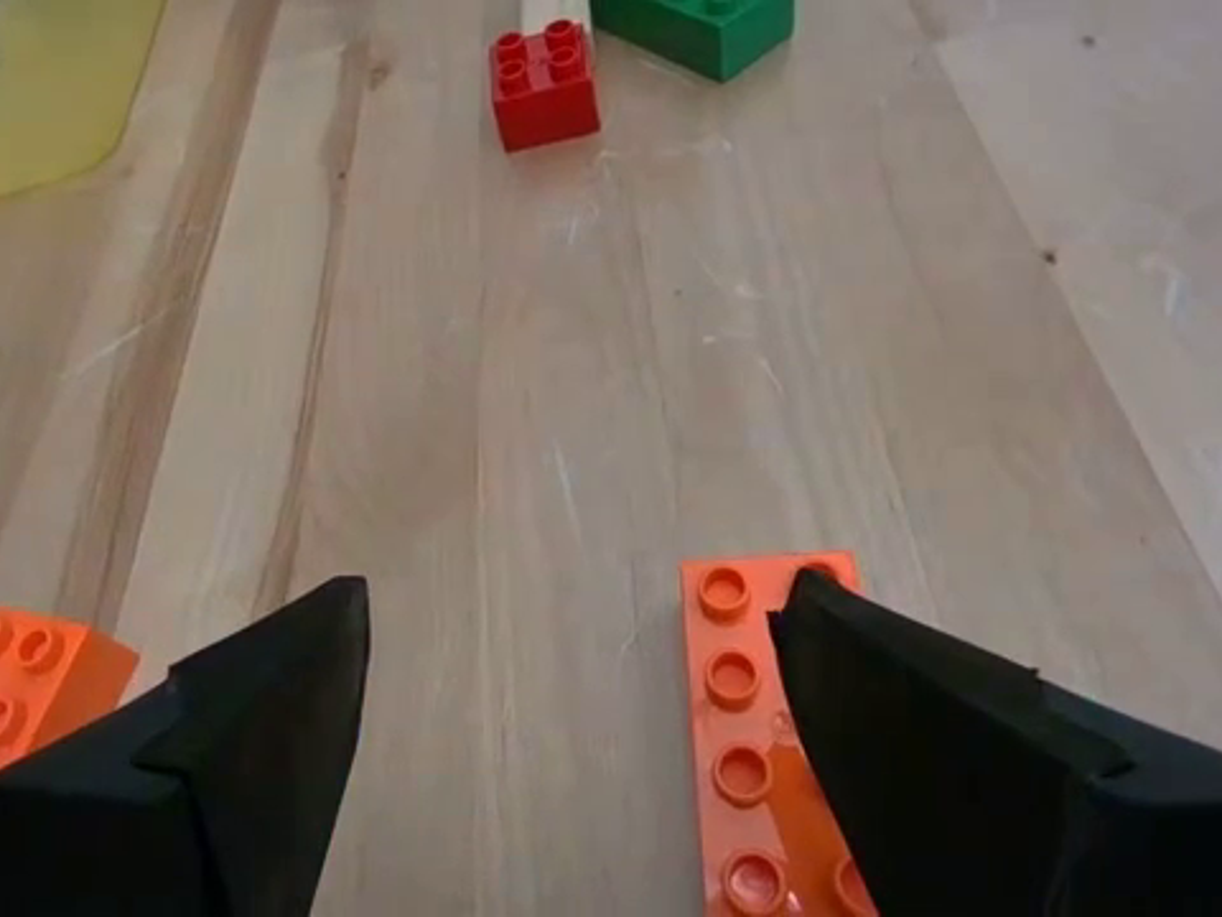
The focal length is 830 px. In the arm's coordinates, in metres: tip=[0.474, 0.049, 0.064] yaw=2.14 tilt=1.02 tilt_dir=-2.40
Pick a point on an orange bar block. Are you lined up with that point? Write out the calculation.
Orange bar block: at (780, 867)
Spot straight below the gripper: (648, 747)
Offset right in the picture ≈ 0.019 m
Offset up in the picture ≈ -0.025 m
Picture right, in the arm's axes = (cos(yaw), sin(yaw)) = (cos(2.14), sin(2.14)) = (-0.539, 0.842)
Picture up, in the arm's axes = (-sin(yaw), cos(yaw)) = (-0.842, -0.539)
Move = offset right × picture right + offset up × picture up = 0.019 × (-0.539, 0.842) + (-0.025) × (-0.842, -0.539) = (0.011, 0.029) m
Target = tip + move = (0.474, 0.049) + (0.011, 0.029) = (0.485, 0.078) m
Length of the move = √(0.011² + 0.029²) = 0.031 m
Lined up (within 0.02 m)? 0.031 ≥ 0.02, so no
